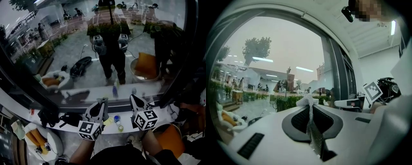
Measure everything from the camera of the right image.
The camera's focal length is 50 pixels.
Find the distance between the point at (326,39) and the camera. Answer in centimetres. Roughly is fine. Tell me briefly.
Estimated at 101 centimeters.
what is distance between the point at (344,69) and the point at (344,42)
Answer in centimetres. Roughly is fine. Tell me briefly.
Just about 112 centimeters.
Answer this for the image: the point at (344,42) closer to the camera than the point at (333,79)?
Nope.
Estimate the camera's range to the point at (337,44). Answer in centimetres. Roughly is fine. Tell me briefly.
77 centimeters from the camera.
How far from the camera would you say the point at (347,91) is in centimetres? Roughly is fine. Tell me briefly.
58 centimeters.
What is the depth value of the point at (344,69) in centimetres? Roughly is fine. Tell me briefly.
66 centimeters, roughly.
